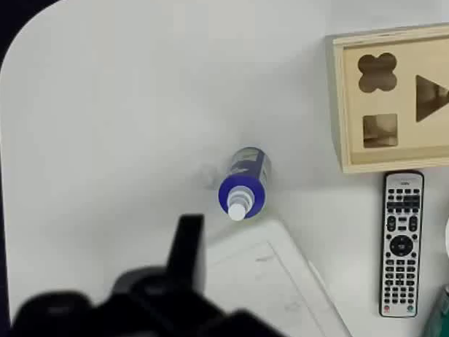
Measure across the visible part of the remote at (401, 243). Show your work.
Physical size ≈ 4.9 cm
Opposite edges: (382, 243), (420, 244)
Size in pixels = √((420 - 382)² + (244 - 243)²) = 38 px
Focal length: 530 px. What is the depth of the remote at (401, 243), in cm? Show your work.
Depth = focal length · physical size / size in pixels = 530 · 4.9 / 38 = 68.3 cm
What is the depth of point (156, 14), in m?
0.671
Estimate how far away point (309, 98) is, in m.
0.683
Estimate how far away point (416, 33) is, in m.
0.525
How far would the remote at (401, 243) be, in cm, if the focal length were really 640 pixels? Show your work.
Depth = focal length · physical size / size in pixels = 640 · 4.9 / 38 = 82.5 cm
